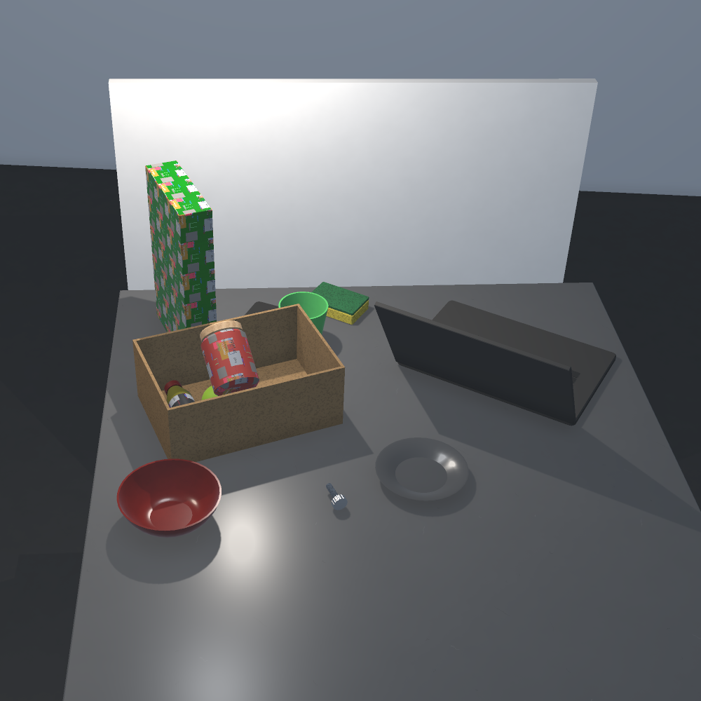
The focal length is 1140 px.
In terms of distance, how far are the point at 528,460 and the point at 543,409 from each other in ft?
0.368

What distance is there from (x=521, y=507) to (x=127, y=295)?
2.956ft

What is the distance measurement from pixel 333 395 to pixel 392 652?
48.5 centimetres

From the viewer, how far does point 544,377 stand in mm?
1821

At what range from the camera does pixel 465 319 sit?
85.56 inches

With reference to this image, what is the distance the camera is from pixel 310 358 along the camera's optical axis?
6.540ft

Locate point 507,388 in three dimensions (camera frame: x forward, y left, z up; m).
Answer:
(1.934, -0.267, -0.065)

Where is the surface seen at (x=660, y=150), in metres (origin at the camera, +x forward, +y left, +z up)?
(4.442, -1.214, 0.783)

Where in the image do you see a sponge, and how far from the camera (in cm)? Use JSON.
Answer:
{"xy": [343, 302], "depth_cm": 217.5}

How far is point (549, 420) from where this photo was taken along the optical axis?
1956 millimetres

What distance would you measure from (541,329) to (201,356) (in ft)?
2.130

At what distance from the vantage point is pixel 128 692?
4.843 ft

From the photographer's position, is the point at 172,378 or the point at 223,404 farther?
the point at 172,378

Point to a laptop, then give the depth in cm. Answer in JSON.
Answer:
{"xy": [498, 360], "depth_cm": 184.5}

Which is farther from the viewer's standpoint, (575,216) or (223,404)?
(575,216)

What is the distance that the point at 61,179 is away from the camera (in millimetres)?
4474

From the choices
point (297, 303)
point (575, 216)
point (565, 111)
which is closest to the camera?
point (297, 303)

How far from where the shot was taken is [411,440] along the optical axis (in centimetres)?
187.3

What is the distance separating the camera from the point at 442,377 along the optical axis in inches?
79.79
